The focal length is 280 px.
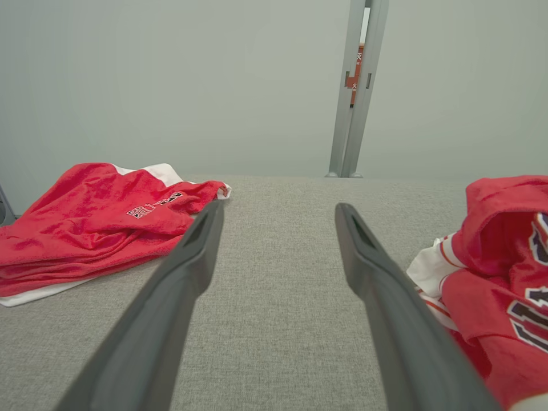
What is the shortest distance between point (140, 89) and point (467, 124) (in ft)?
2.661

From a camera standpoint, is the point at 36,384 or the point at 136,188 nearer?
the point at 36,384

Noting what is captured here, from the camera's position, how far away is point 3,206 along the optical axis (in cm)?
78.0

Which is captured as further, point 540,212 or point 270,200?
point 270,200

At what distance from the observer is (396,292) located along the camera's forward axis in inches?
2.81

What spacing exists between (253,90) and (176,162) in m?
0.281

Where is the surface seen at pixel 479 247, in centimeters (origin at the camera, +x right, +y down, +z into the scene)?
(13.7, 2.8, 18.6)

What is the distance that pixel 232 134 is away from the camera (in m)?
0.706

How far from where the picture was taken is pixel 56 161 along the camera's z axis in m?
0.731

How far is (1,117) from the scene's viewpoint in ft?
2.176

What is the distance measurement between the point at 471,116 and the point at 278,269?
2.310 feet

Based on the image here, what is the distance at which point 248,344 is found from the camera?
0.207 metres

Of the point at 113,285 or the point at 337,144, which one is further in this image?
the point at 337,144

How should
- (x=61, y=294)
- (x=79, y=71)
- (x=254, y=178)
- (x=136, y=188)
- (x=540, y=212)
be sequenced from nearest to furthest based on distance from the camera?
1. (x=540, y=212)
2. (x=61, y=294)
3. (x=136, y=188)
4. (x=254, y=178)
5. (x=79, y=71)

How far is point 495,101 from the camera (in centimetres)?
66.8

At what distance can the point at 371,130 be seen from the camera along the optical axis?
0.706 metres

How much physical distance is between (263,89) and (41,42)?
0.511 meters

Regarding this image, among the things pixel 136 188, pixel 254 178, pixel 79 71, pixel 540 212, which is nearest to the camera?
pixel 540 212

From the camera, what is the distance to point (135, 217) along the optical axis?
29.3 centimetres

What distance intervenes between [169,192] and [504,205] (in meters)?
0.334

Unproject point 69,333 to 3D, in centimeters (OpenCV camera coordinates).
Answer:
(-15.8, 9.9, 21.0)

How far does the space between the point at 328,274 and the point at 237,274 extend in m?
0.085

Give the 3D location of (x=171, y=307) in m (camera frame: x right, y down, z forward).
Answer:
(-0.025, 0.025, 0.067)
